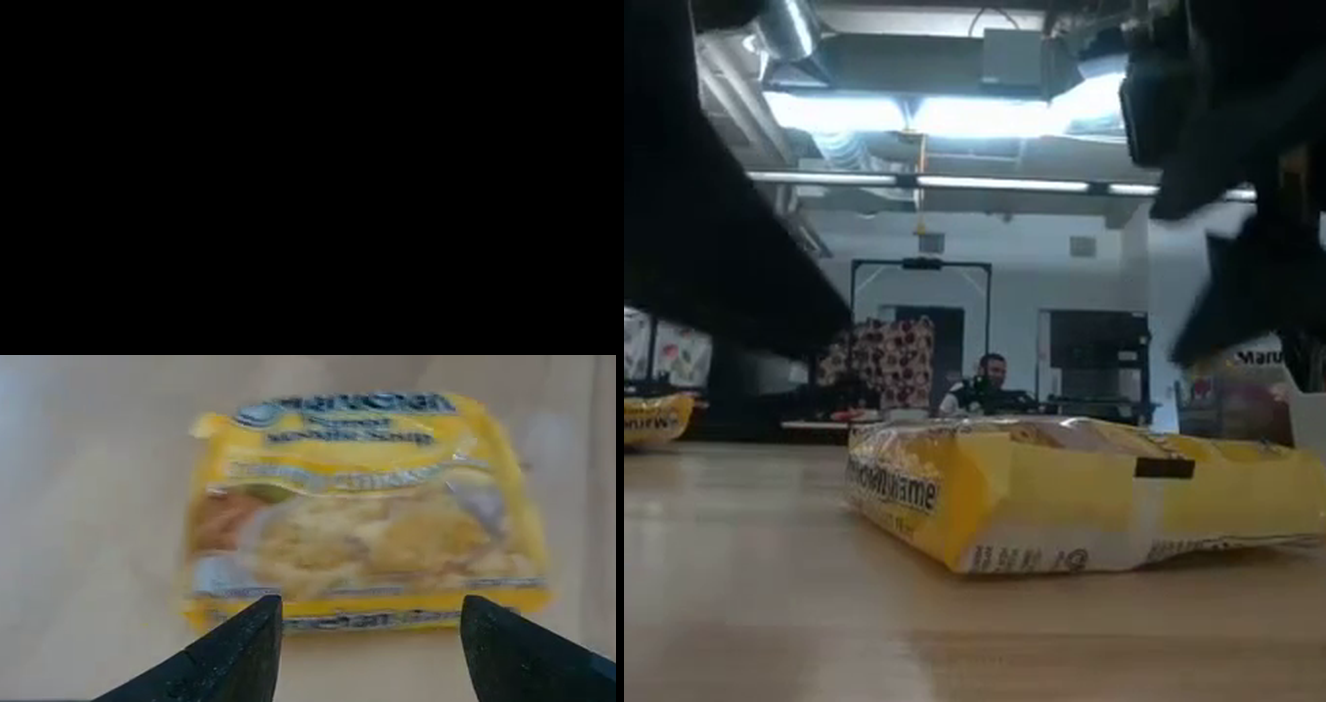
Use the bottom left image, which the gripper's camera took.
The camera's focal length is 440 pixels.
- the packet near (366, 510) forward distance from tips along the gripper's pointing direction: 5.9 centimeters
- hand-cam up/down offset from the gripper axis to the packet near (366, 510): 0.9 centimeters up
